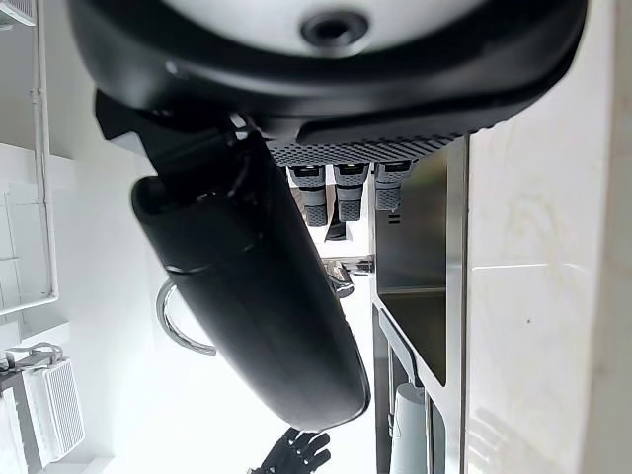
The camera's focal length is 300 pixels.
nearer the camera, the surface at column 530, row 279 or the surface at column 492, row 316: the surface at column 530, row 279
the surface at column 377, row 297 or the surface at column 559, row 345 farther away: the surface at column 377, row 297
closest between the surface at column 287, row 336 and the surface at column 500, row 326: the surface at column 287, row 336
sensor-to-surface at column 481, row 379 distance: 0.184 metres
